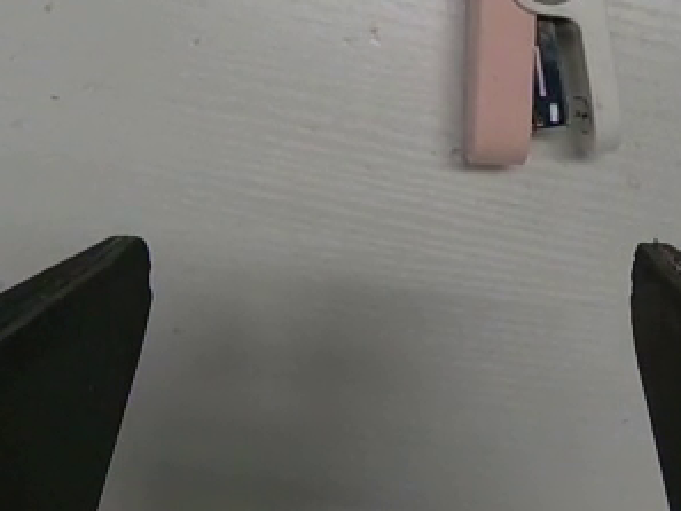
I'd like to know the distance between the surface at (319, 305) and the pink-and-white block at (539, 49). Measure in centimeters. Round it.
Looks like 10 centimeters.
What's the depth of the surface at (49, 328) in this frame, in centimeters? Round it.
Depth: 12 centimeters.
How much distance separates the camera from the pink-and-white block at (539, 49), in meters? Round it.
Maybe 0.24 meters.
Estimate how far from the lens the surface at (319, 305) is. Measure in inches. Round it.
11 inches from the camera.
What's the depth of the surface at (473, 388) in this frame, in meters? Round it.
It's roughly 0.28 meters from the lens.
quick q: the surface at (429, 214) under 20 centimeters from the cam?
Nope.
